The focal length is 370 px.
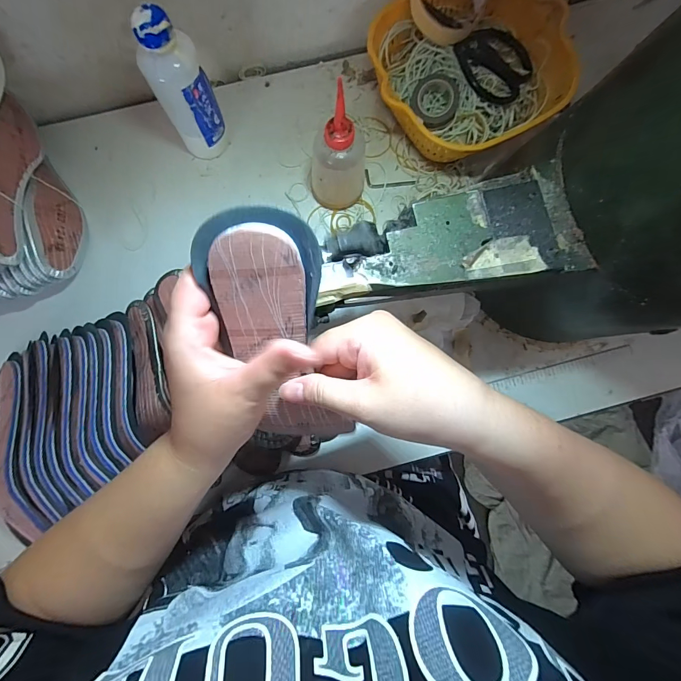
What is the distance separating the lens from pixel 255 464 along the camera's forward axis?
17.14 inches

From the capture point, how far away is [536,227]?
28.5cm

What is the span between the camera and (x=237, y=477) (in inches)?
16.86

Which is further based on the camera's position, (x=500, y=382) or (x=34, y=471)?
(x=500, y=382)

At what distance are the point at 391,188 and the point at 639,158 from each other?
10.89 inches

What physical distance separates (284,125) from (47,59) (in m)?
0.264

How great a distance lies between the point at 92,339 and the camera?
40.0 cm

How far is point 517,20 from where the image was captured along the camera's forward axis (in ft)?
1.390

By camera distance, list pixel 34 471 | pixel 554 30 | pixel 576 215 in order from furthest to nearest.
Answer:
pixel 554 30
pixel 34 471
pixel 576 215

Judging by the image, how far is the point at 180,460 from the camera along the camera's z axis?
0.769 feet

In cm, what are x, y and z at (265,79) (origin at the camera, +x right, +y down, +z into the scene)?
(-9.9, -34.6, 46.1)

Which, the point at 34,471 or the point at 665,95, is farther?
the point at 34,471

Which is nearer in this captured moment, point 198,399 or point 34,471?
point 198,399

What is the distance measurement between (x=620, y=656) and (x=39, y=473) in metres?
0.476

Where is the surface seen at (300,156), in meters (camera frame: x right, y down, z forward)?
(-0.052, -0.238, 0.459)

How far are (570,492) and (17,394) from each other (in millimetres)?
513

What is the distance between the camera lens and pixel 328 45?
454 mm

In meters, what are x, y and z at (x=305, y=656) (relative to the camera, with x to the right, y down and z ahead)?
(-0.019, 0.161, 0.204)

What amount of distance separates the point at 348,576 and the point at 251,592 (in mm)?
63

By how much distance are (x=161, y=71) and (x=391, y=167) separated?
10.85 inches

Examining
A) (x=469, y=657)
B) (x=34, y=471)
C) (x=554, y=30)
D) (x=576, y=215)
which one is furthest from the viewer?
(x=554, y=30)

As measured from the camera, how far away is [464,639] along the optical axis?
20.2 centimetres

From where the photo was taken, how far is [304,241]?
197mm
